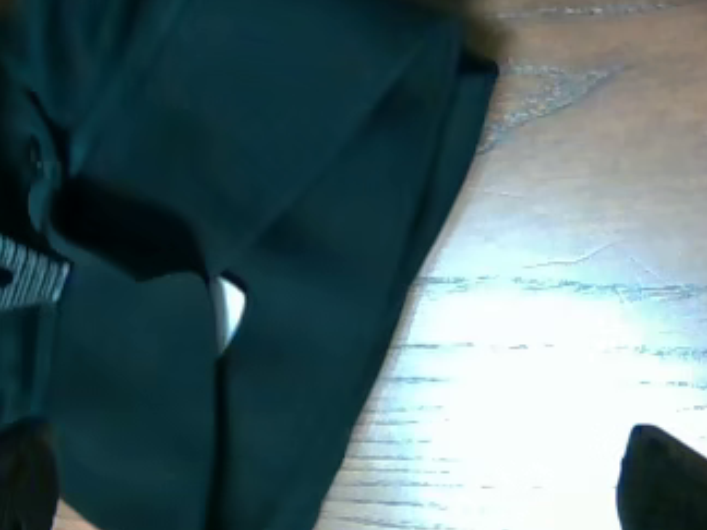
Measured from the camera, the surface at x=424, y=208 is 21.5 cm away.
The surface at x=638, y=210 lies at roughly 20.1 cm from the camera.
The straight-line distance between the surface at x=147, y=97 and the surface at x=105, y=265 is 5.4 cm.
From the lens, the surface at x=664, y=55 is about 18.7 cm away.
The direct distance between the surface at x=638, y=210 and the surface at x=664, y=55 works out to 4.3 cm.
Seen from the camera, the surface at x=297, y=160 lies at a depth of 20.4 cm.
